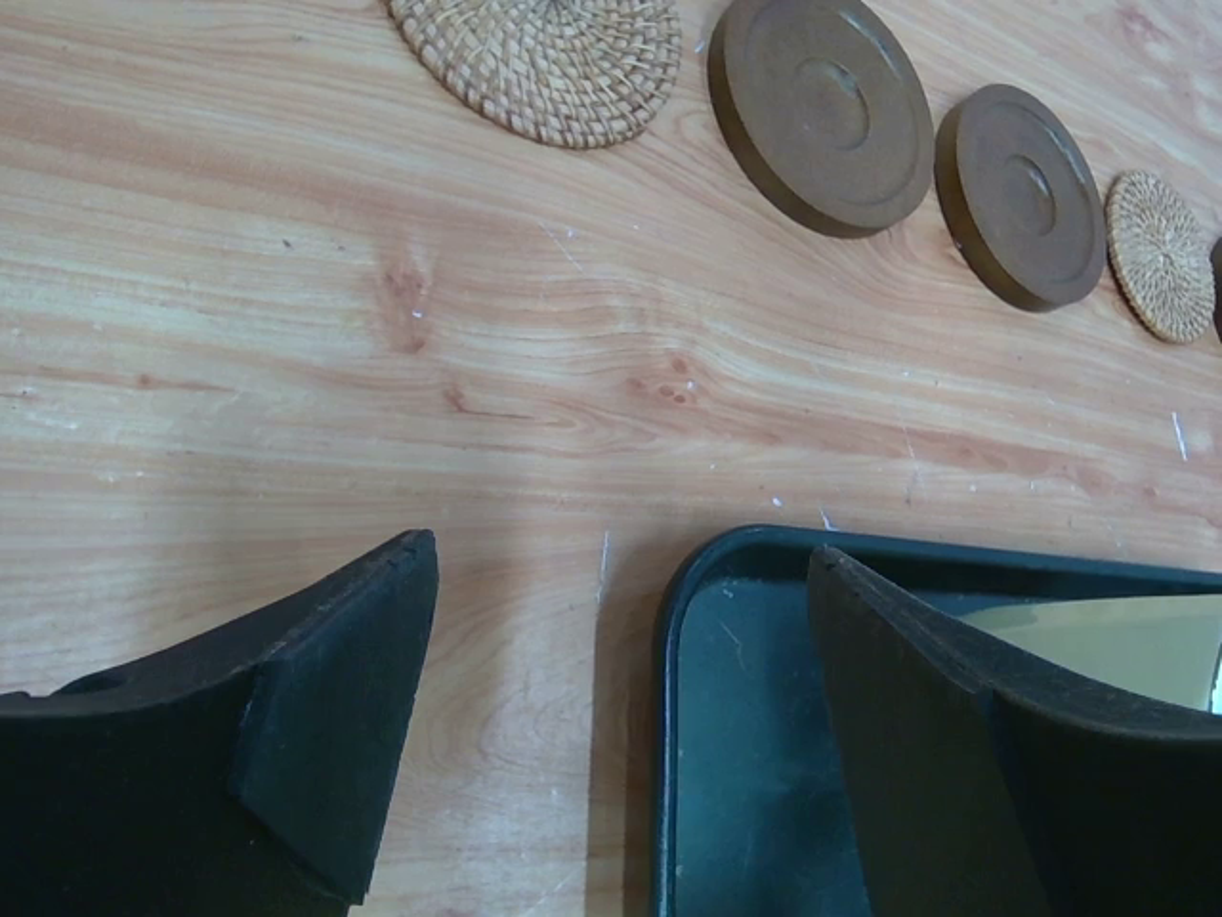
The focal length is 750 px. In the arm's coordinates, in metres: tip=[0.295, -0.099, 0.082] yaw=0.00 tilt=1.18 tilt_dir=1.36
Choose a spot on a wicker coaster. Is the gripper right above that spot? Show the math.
Wicker coaster: at (566, 71)
Spot straight below the gripper: (507, 585)
Gap right in the image: about 0.004 m
Gap up in the image: about 0.167 m
Image right, in the arm's axes = (cos(yaw), sin(yaw)) = (cos(0.00), sin(0.00)) = (1.000, 0.000)
Image up, in the arm's axes = (-sin(yaw), cos(yaw)) = (0.000, 1.000)
Move = gap right * image right + gap up * image up = 0.004 * (1.000, 0.000) + 0.167 * (0.000, 1.000) = (0.004, 0.167) m
Target = tip + move = (0.295, -0.099) + (0.004, 0.167) = (0.299, 0.068) m
Length of the move = sqrt(0.004^2 + 0.167^2) = 0.167 m
Lined up (within 0.02 m)? 0.167 >= 0.02, so no
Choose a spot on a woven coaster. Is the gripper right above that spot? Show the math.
Woven coaster: at (1156, 243)
Spot straight below the gripper: (507, 585)
Gap right in the image: about 0.348 m
Gap up in the image: about 0.205 m
Image right, in the arm's axes = (cos(yaw), sin(yaw)) = (cos(0.00), sin(0.00)) = (1.000, 0.000)
Image up, in the arm's axes = (-sin(yaw), cos(yaw)) = (0.000, 1.000)
Move = gap right * image right + gap up * image up = 0.348 * (1.000, 0.000) + 0.205 * (0.000, 1.000) = (0.348, 0.205) m
Target = tip + move = (0.295, -0.099) + (0.348, 0.205) = (0.643, 0.106) m
Length of the move = sqrt(0.348^2 + 0.205^2) = 0.404 m
Lined up (within 0.02 m)? 0.404 >= 0.02, so no
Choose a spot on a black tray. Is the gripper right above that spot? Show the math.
Black tray: at (753, 826)
Spot straight below the gripper: (507, 585)
Gap right in the image: about 0.086 m
Gap up in the image: about -0.070 m
Image right, in the arm's axes = (cos(yaw), sin(yaw)) = (cos(0.00), sin(0.00)) = (1.000, 0.000)
Image up, in the arm's axes = (-sin(yaw), cos(yaw)) = (0.000, 1.000)
Move = gap right * image right + gap up * image up = 0.086 * (1.000, 0.000) + (-0.070) * (0.000, 1.000) = (0.086, -0.070) m
Target = tip + move = (0.295, -0.099) + (0.086, -0.070) = (0.381, -0.169) m
Length of the move = sqrt(0.086^2 + (-0.070)^2) = 0.111 m
Lined up (within 0.02 m)? 0.111 >= 0.02, so no
